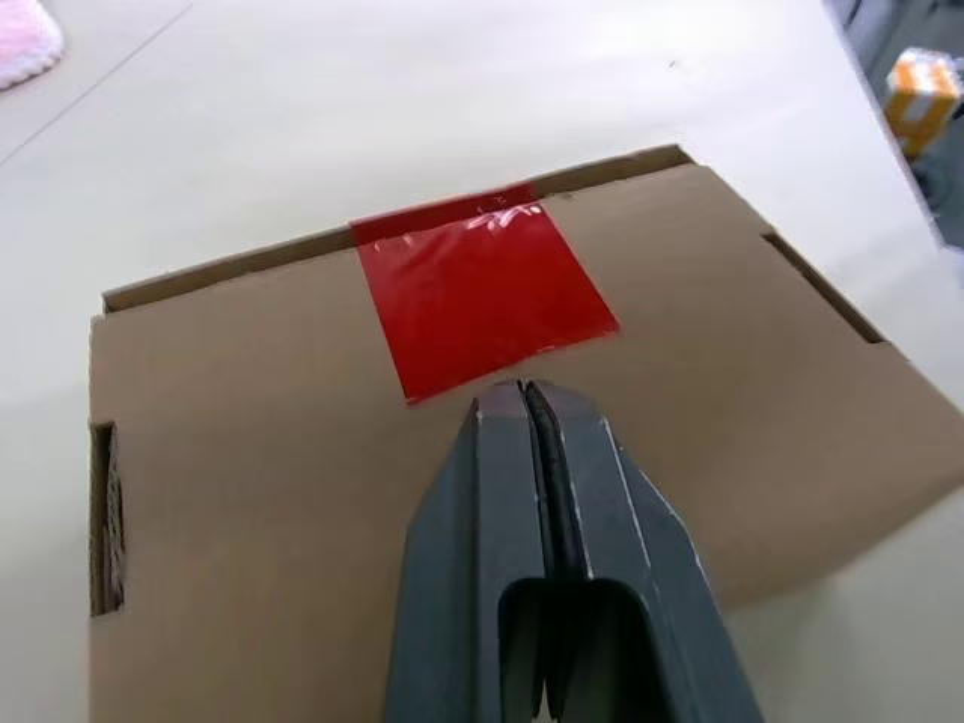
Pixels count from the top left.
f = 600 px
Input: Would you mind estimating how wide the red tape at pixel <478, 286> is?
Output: I'd say 1.8 in.
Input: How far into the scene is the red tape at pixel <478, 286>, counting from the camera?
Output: The red tape at pixel <478, 286> sits about 5.2 in away.
